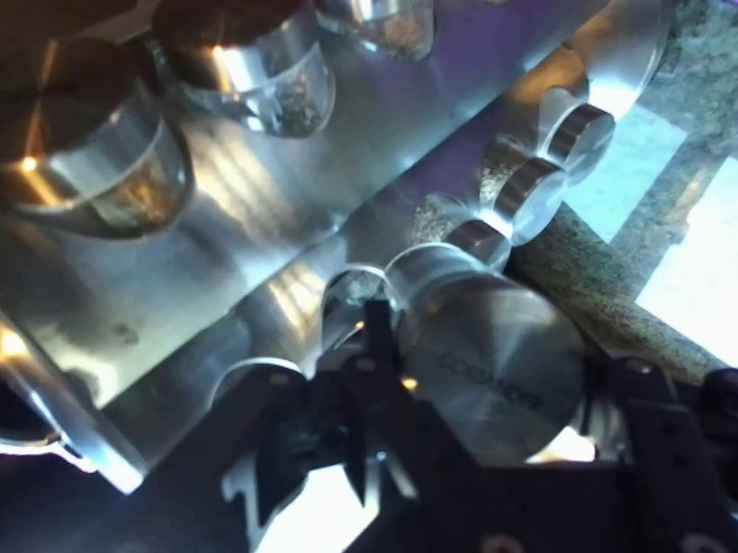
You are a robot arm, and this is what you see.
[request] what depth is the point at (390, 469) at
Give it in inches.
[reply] 3.6 in
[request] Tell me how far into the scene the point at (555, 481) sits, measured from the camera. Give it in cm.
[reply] 9.2 cm
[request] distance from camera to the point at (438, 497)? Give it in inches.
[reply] 3.1 in
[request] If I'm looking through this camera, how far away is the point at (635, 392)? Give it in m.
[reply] 0.114 m
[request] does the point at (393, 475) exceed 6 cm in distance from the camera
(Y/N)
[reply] Y
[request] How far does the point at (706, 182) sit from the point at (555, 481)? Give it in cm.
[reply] 32.8 cm
